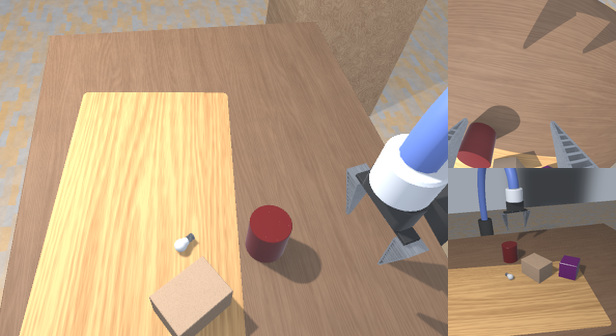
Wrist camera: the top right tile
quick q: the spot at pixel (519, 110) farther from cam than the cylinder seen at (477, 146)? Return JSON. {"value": true}
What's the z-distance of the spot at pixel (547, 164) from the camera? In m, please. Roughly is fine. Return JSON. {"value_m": 0.28}
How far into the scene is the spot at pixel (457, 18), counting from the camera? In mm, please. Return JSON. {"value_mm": 123}
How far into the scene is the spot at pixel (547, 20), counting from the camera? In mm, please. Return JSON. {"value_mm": 140}
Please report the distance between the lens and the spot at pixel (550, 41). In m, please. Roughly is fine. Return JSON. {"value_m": 0.15}
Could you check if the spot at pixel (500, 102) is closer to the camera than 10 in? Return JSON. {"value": true}
